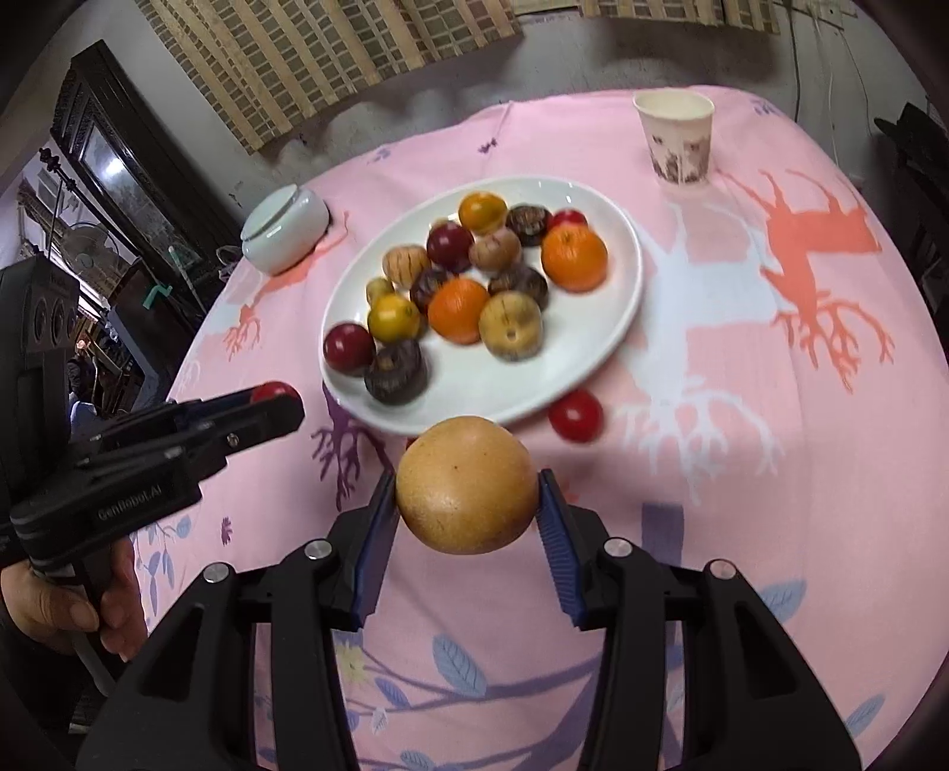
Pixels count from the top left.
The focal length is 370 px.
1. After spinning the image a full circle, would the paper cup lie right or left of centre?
Right.
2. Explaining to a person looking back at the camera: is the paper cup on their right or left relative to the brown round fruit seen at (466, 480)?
Left.
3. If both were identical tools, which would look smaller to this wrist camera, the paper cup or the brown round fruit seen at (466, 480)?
The paper cup.
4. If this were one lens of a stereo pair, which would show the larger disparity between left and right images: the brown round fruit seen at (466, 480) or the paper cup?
The brown round fruit.
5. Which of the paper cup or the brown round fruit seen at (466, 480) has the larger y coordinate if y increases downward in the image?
The brown round fruit.
